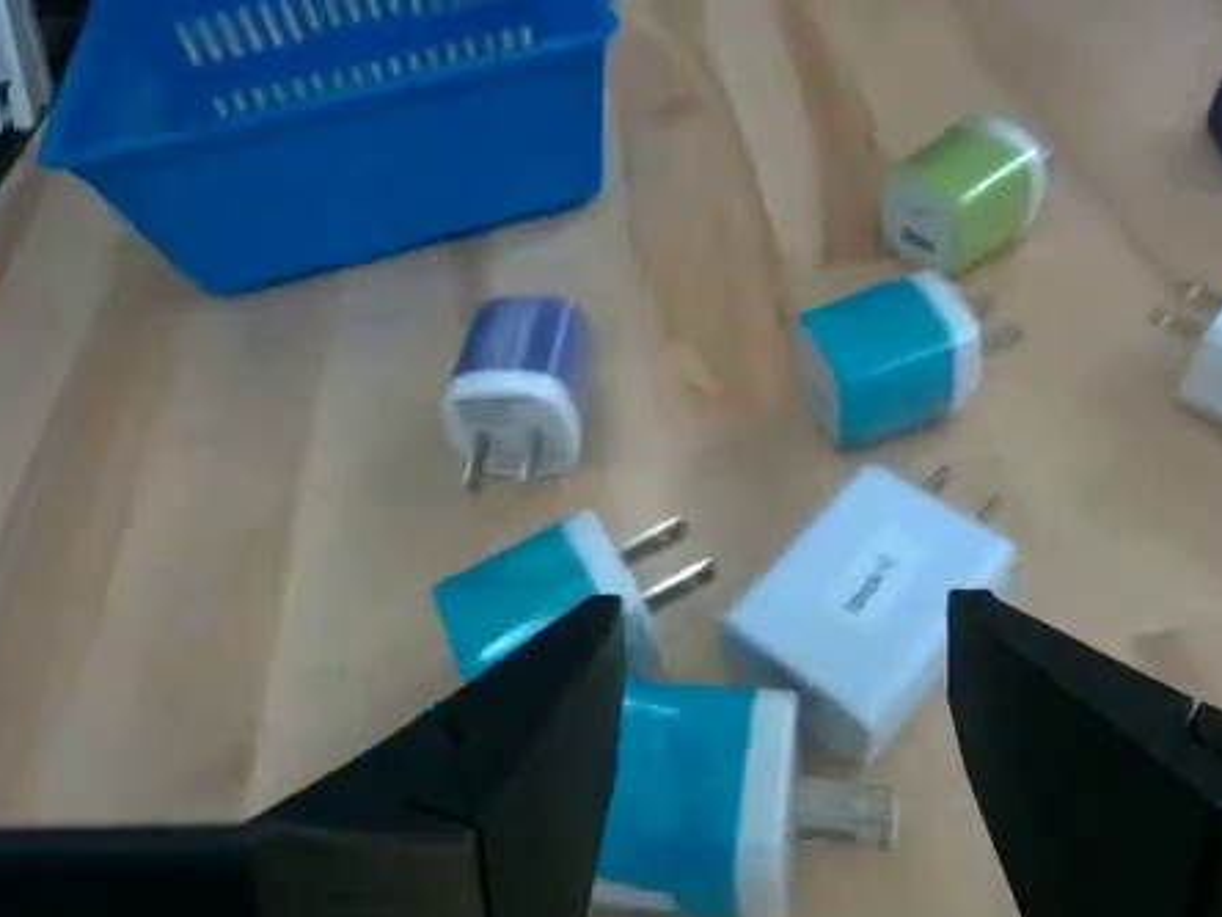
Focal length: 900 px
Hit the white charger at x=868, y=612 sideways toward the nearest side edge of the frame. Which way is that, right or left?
Right.

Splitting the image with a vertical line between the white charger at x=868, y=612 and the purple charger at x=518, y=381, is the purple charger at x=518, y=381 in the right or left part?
Left.

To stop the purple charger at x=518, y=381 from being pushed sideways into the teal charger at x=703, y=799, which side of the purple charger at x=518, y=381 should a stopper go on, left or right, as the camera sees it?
Right.

